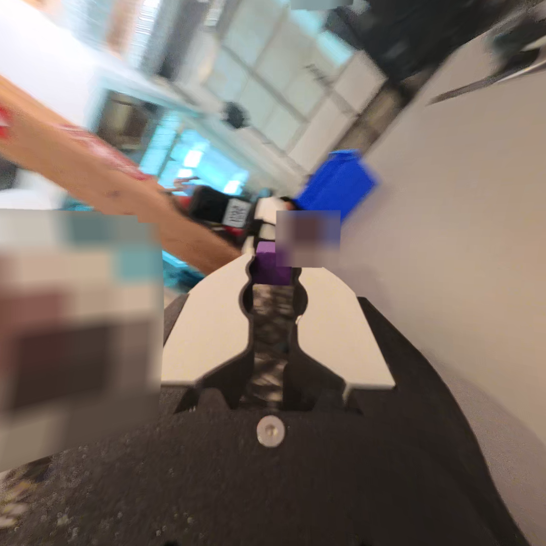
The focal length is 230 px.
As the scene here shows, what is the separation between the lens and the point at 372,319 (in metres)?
0.08

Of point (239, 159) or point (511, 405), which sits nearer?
point (511, 405)

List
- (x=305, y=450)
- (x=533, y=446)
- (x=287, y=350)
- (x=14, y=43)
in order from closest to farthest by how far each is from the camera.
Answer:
(x=305, y=450), (x=533, y=446), (x=287, y=350), (x=14, y=43)

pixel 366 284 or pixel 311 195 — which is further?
pixel 311 195

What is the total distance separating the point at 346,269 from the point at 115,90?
9.246 feet

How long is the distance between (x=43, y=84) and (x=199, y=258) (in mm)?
2210

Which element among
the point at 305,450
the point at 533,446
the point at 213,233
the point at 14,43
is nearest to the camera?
the point at 305,450

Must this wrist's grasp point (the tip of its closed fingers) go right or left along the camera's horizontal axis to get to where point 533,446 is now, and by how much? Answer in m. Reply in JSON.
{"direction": "right", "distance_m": 0.183}

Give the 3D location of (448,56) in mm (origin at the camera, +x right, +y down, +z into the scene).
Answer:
(1462, -1803, 1910)

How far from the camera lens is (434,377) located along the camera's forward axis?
0.06 metres

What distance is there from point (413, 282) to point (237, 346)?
32.4 centimetres

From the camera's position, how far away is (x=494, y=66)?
17.28 inches

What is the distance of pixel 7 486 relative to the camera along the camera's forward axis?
25.9 centimetres

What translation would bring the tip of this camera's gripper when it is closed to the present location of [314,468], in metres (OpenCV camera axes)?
(0.008, 0.047, -0.100)

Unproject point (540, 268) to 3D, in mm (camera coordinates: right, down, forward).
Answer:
(247, -4, 212)

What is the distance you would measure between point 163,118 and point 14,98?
13.141 feet

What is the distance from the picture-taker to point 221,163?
15.431 feet

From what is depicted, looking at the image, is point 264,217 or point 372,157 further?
point 372,157

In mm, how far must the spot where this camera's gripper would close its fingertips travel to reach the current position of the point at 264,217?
111

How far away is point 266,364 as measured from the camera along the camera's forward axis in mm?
438

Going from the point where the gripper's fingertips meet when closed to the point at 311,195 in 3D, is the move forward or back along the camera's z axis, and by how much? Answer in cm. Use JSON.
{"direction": "forward", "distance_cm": 62.8}

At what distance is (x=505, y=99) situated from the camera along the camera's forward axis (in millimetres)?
367

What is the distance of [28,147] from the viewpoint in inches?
29.47

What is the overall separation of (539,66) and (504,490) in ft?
1.82

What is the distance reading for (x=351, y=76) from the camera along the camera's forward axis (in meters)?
4.17

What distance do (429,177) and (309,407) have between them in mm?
448

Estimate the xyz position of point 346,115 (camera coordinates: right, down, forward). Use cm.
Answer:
(143.0, -305.7, 445.7)
